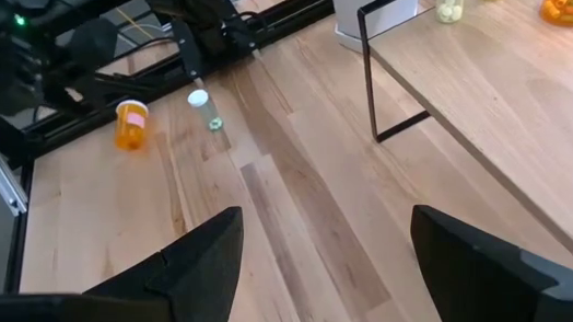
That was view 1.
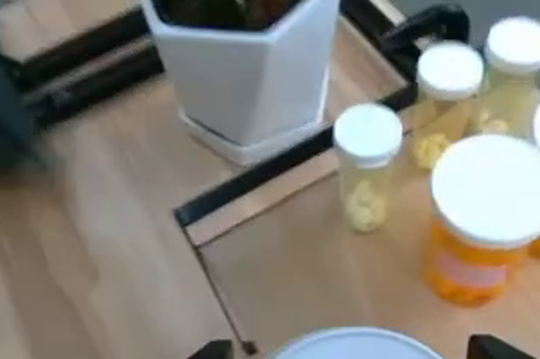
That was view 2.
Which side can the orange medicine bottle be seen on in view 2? Right
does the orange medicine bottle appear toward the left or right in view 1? Left
